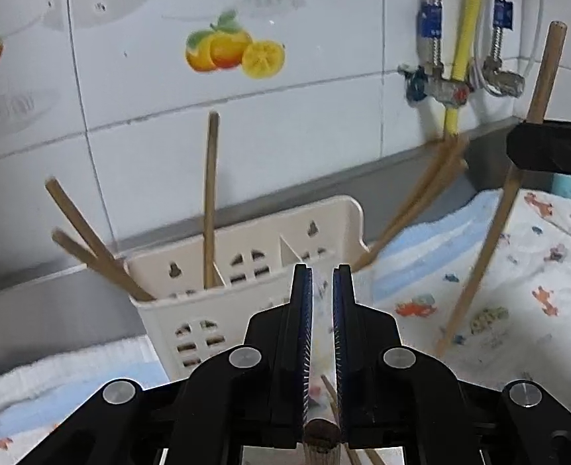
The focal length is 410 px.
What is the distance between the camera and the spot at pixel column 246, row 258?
About 34.3cm
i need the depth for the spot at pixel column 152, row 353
About 39.0cm
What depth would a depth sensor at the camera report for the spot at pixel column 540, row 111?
About 13.3cm
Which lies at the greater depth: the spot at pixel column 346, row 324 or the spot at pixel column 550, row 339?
The spot at pixel column 550, row 339
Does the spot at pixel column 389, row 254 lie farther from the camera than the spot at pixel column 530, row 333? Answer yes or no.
Yes
